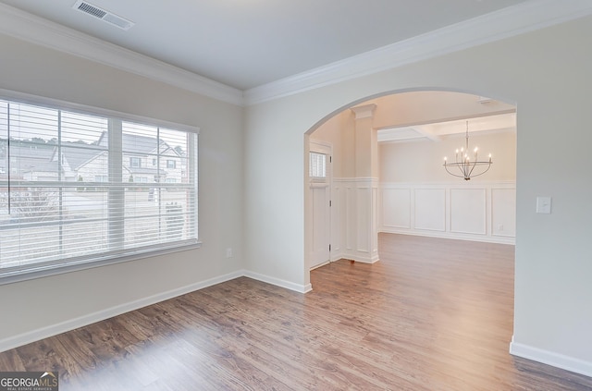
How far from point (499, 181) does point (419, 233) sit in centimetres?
241

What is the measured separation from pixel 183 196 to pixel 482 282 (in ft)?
14.3

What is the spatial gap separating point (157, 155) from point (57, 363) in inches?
83.8

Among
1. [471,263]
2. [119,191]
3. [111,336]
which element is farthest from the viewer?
[471,263]

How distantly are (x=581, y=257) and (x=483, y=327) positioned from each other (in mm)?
1109

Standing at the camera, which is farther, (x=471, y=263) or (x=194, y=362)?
(x=471, y=263)

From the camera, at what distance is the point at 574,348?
2061mm

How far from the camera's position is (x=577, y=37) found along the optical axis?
2037 mm

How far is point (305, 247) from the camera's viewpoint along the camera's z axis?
3.66 metres

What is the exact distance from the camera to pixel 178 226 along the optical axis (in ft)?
11.5

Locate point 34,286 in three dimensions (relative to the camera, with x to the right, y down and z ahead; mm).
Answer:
(-2302, 799, 2434)

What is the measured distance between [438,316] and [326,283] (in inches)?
59.6

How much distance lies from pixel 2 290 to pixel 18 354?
0.54 meters

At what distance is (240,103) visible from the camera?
13.8ft

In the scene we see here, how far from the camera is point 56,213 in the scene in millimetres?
2549

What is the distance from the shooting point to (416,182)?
27.2ft

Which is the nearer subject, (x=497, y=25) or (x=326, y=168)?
(x=497, y=25)

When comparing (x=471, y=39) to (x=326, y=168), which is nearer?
(x=471, y=39)

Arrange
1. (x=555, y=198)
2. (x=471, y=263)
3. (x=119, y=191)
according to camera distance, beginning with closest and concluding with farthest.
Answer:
(x=555, y=198), (x=119, y=191), (x=471, y=263)

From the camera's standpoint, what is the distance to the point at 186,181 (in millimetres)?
3584

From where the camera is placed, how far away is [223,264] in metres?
4.04

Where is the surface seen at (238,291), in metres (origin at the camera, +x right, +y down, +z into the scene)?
(-0.76, 1.27, 3.65)

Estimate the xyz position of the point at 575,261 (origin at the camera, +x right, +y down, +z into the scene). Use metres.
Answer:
(2.08, 0.49, 2.05)
